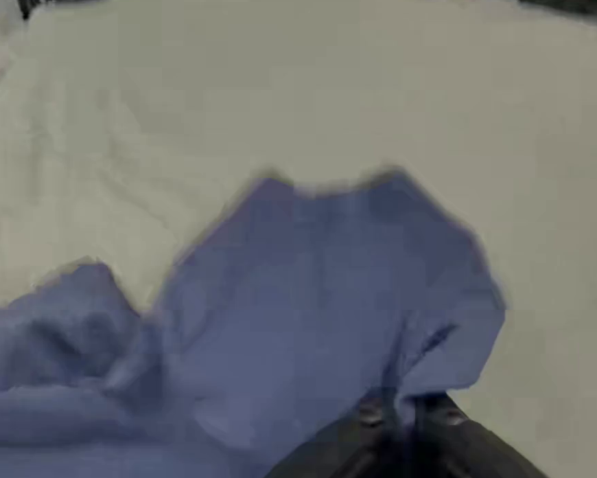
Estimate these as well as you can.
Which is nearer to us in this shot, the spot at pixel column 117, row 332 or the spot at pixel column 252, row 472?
The spot at pixel column 252, row 472.
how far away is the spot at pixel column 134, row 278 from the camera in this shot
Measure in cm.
Around 23.2 centimetres.
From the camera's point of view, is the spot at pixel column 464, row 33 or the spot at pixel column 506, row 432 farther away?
The spot at pixel column 464, row 33.
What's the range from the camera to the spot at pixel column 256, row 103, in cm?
Around 33.9 centimetres.
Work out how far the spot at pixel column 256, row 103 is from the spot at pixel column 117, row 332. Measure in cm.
Around 23.5 centimetres.
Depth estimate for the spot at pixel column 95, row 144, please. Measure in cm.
Around 33.5 centimetres.
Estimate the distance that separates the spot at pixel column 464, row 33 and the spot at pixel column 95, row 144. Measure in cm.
Around 44.1 centimetres.
